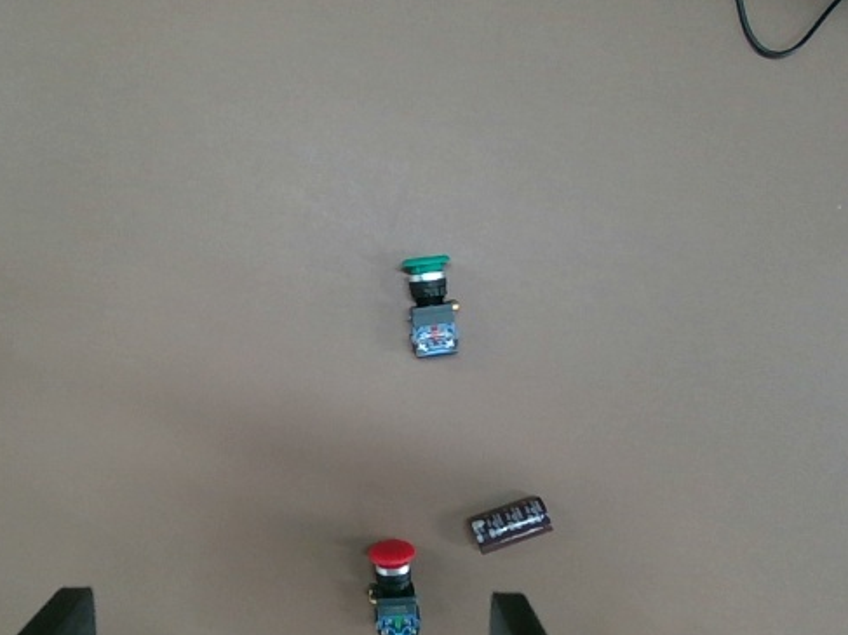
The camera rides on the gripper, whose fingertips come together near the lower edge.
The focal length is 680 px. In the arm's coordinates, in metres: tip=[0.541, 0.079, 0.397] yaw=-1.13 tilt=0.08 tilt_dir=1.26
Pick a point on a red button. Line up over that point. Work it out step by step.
Red button: at (387, 554)
Going straight down, the gripper lands at: (354, 405)
Gap right in the image ≈ 0.026 m
Gap up in the image ≈ -0.120 m
Image right, in the arm's axes = (cos(yaw), sin(yaw)) = (cos(-1.13), sin(-1.13)) = (0.427, -0.904)
Image up, in the arm's axes = (-sin(yaw), cos(yaw)) = (0.904, 0.427)
Move = gap right × image right + gap up × image up = 0.026 × (0.427, -0.904) + (-0.120) × (0.904, 0.427) = (-0.097, -0.075) m
Goal = tip + move = (0.541, 0.079) + (-0.097, -0.075) = (0.444, 0.004) m
Length of the move = √((-0.097)² + (-0.075)²) = 0.123 m
Lined up before the move (within 0.02 m)? 0.123 ≥ 0.02, so no
